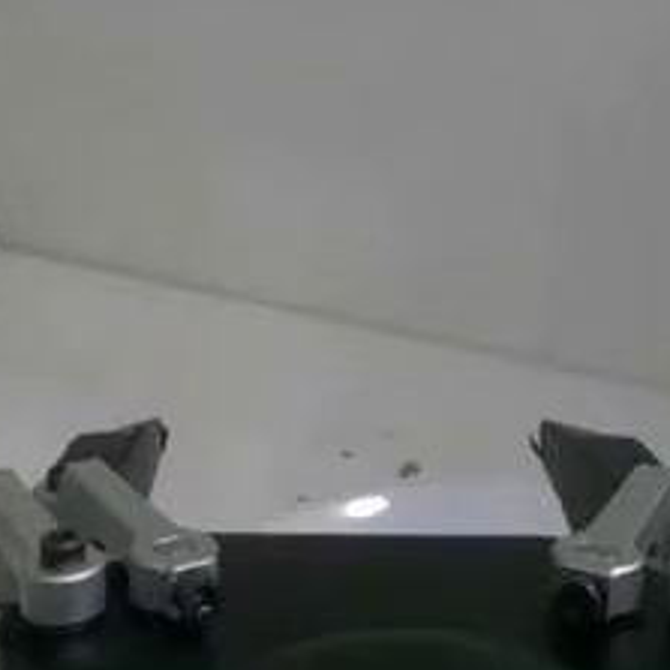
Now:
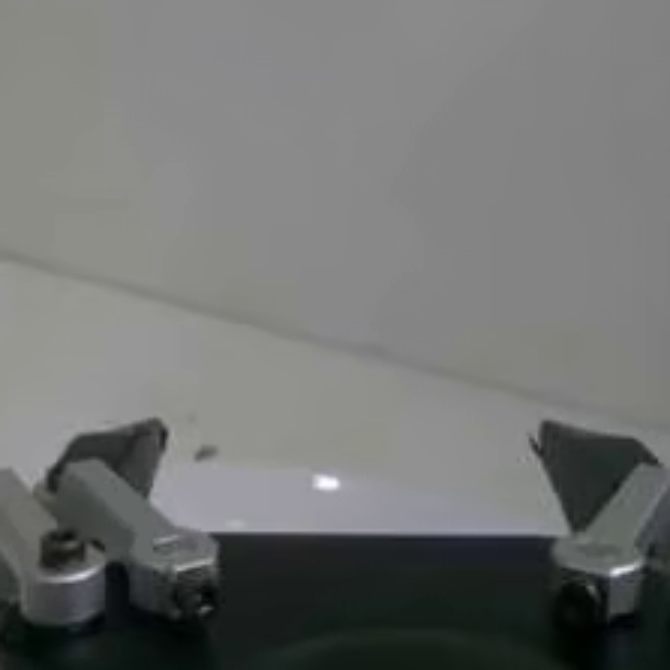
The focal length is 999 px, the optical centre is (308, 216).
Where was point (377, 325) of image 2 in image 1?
[549, 336]
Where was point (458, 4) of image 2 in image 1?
[620, 12]
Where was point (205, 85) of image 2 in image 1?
[367, 108]
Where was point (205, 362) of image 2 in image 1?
[389, 381]
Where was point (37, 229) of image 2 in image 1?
[206, 258]
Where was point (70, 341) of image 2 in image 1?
[257, 367]
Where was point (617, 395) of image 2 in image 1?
out of view
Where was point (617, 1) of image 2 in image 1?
out of view
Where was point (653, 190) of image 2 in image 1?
out of view
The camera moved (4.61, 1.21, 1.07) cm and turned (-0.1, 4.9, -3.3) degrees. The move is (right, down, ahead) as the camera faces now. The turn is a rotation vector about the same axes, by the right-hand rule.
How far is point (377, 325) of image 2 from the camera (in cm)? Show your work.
Same point in image 1: (549, 336)
Lens distortion: small
Without the rotation = (549, 336) rotated by (0.1, -4.9, 3.3) degrees = (453, 343)
Disparity in x = 453 - 377 = 76 px
Pixels from centre = 453 - 308 = 145 px
Depth = (focal length * move right - pixels from centre * move ahead) / disparity = (999 * 4.61 - 145 * 1.07) / 76 = (4605.39 - 155.15) / 76 = 4450.24 / 76 = 58.6 cm
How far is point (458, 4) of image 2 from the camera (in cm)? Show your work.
Same point in image 1: (620, 12)
Lens distortion: small
Without the rotation = (620, 12) rotated by (0.1, -4.9, 3.3) degrees = (539, 30)
Disparity in x = 539 - 458 = 81 px
Pixels from centre = 539 - 308 = 231 px
Depth = (focal length * move right - pixels from centre * move ahead) / disparity = (999 * 4.61 - 231 * 1.07) / 81 = (4605.39 - 247.17) / 81 = 4358.22 / 81 = 53.8 cm
